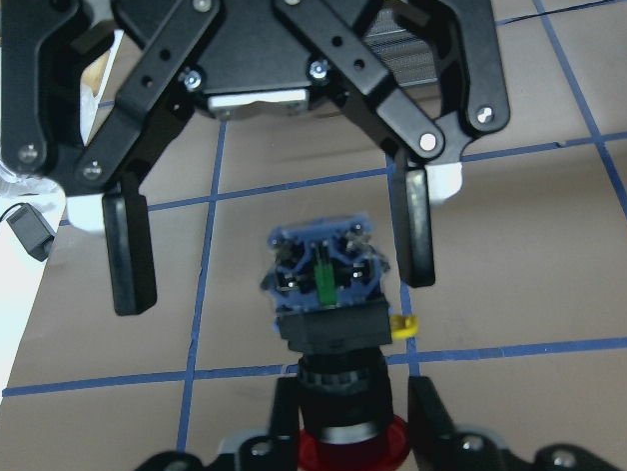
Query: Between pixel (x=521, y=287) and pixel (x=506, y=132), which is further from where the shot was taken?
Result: Pixel (x=506, y=132)
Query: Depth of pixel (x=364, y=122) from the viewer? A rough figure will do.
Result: 15 centimetres
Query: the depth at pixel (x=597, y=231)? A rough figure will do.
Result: 48 centimetres
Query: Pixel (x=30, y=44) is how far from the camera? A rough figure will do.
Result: 14 centimetres
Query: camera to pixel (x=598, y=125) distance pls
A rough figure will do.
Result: 54 centimetres
